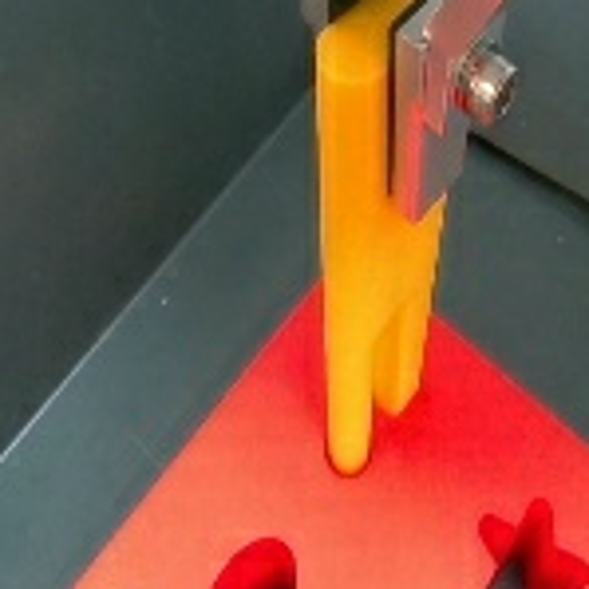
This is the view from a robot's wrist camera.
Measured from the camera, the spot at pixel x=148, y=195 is 12.7 in away.
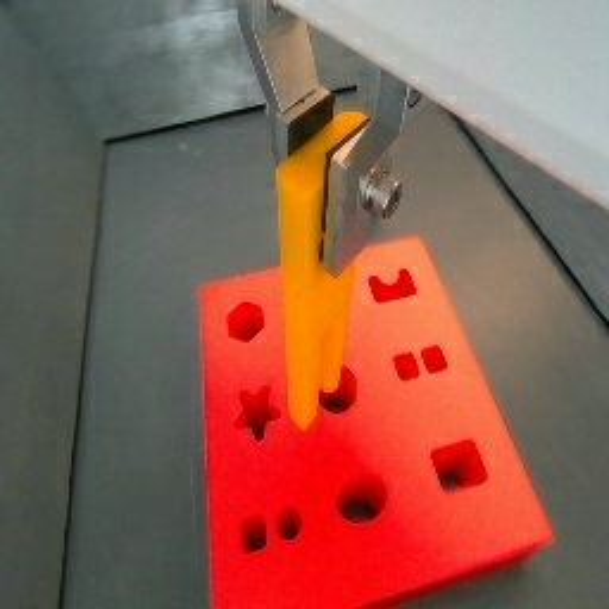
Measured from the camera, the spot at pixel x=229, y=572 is 9.7 in away.
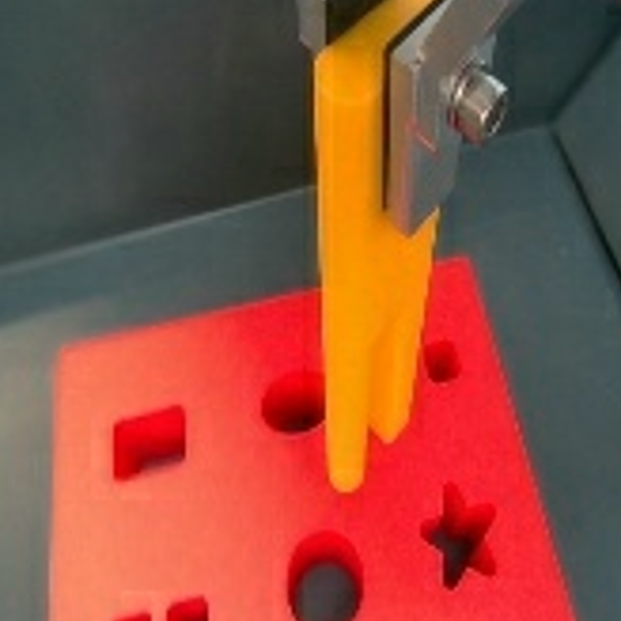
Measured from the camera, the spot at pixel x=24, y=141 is 14.2 in away.
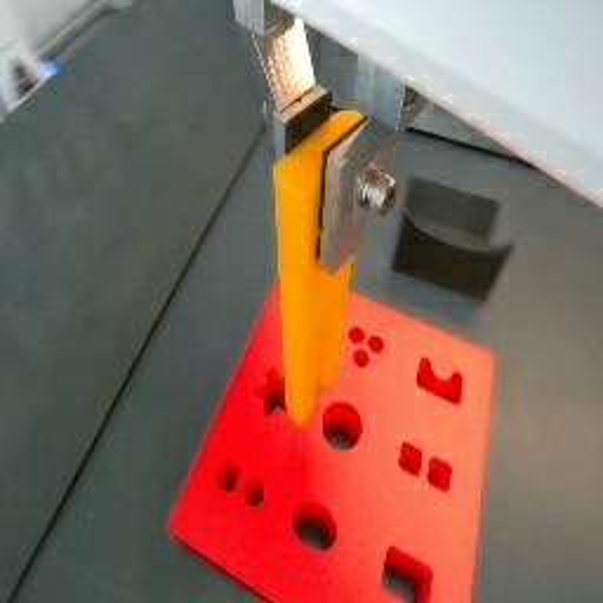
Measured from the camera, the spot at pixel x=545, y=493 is 13.8 in away.
